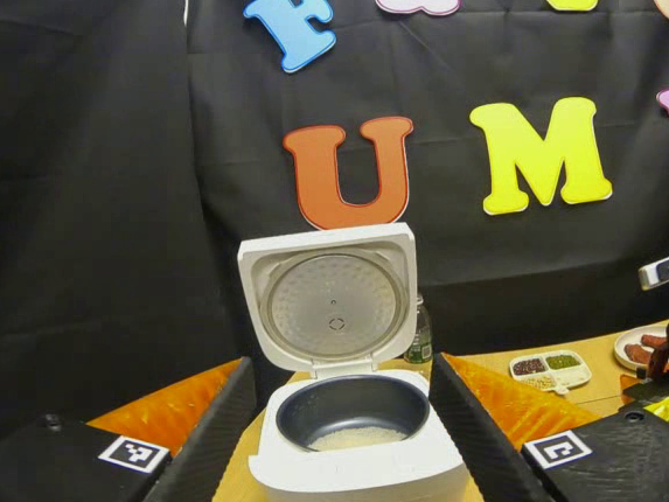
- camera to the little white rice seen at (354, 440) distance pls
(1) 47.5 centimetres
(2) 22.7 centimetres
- 1
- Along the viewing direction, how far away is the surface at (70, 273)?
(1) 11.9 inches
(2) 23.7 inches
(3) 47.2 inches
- 2
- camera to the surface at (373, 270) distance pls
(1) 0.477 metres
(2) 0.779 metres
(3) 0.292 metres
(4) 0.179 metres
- 1
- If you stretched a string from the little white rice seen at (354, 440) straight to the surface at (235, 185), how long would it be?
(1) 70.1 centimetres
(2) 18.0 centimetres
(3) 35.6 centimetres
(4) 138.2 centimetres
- 1
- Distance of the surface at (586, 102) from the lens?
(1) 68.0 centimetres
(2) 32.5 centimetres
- 1
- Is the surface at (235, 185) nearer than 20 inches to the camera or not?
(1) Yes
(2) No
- 2
